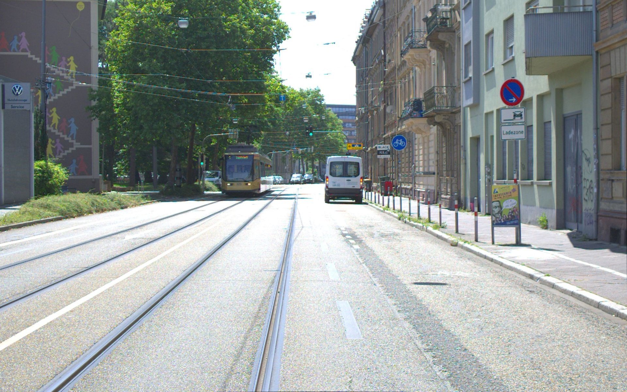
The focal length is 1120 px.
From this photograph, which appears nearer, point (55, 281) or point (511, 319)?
point (511, 319)

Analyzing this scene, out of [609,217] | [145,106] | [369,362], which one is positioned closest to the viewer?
[369,362]

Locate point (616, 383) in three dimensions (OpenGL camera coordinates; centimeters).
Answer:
(229, -142, -839)

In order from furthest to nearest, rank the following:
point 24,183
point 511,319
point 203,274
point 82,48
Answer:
point 82,48
point 24,183
point 203,274
point 511,319

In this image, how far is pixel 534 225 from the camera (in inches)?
1224

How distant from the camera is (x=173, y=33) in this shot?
2775 inches

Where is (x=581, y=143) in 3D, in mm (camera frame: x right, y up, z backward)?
(6568, 1166, -27217)

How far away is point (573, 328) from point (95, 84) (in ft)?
227

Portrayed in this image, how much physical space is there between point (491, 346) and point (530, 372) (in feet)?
4.18

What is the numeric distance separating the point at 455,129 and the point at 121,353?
40.8 m

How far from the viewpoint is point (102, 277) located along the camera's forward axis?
16.3m

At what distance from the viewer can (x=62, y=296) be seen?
13815 mm

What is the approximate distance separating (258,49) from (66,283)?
60712mm

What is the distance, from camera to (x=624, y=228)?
22.6m

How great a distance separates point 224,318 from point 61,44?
6843 centimetres

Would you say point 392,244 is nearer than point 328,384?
No

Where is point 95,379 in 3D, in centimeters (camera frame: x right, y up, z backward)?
(-161, -139, -835)

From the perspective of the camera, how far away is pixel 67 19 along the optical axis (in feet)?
254

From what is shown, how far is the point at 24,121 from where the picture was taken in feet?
175

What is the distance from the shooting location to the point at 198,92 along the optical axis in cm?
7264

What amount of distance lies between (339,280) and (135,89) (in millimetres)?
62994

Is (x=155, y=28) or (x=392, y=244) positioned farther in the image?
(x=155, y=28)

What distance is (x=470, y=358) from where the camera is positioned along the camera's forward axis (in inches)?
372
